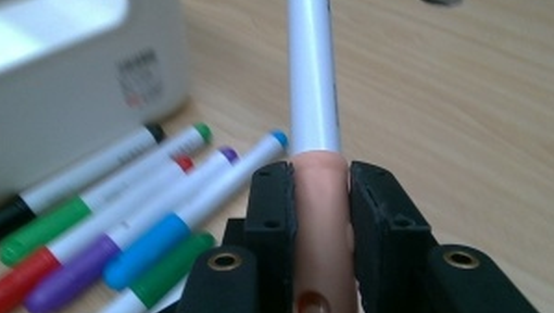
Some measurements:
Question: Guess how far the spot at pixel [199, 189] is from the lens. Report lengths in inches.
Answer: 9.2 in

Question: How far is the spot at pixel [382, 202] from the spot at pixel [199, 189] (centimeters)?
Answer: 16.5 cm

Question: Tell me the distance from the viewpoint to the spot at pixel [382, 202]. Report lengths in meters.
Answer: 0.082 m

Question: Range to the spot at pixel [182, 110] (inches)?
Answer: 11.7 in

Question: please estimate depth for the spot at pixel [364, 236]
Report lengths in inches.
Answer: 3.3 in

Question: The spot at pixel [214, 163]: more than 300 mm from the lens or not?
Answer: no

